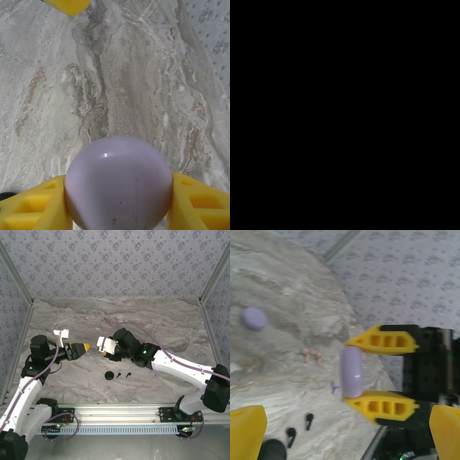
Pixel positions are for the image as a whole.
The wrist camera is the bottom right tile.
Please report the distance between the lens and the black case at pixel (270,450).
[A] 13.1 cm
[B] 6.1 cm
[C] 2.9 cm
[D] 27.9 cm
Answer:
D
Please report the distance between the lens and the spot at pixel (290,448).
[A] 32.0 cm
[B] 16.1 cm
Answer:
A
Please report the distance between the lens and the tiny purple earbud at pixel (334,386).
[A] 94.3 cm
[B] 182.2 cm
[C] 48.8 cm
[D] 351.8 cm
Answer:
C
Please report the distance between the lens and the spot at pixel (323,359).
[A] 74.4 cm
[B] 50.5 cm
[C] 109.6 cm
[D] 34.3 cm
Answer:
B
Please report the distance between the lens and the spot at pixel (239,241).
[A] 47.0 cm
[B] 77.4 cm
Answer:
A
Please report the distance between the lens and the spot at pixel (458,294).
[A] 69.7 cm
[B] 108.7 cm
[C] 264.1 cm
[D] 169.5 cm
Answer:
A
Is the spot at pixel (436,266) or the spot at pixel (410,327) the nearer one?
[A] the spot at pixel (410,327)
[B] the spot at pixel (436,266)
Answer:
A
